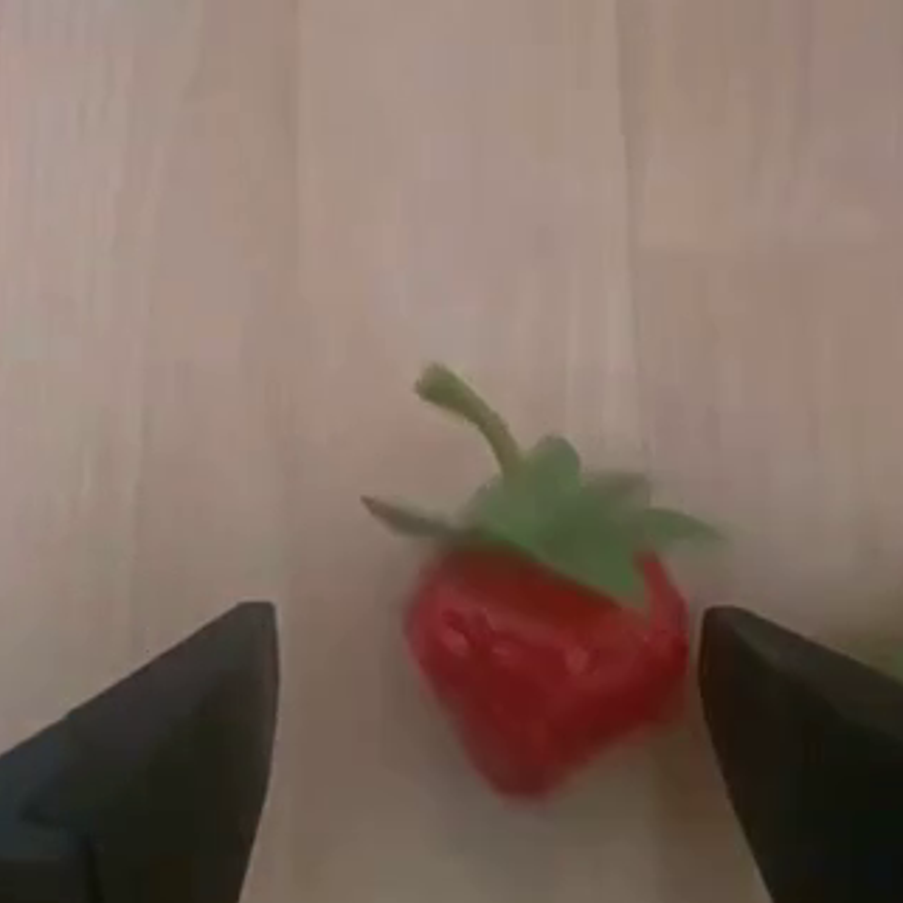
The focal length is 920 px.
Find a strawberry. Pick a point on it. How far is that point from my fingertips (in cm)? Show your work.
Where the fingertips would meet: pixel (504, 660), depth ≈ 10.9 cm
Strawberry: pixel (547, 609), depth ≈ 10.5 cm
Forward = object depth - fingertip depth = 10.5 - 10.9 = -0.4 cm
Right of the fingertips ≈ 0.4 cm
Down from the fingertips ≈ -0.7 cm
Straight-line distance = √(forward² + right² + down²) = √((-0.4)² + 0.4² + (-0.7)²) = 0.9 cm
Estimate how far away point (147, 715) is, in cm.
7.3
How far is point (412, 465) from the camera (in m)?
0.126
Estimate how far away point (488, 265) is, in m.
0.127
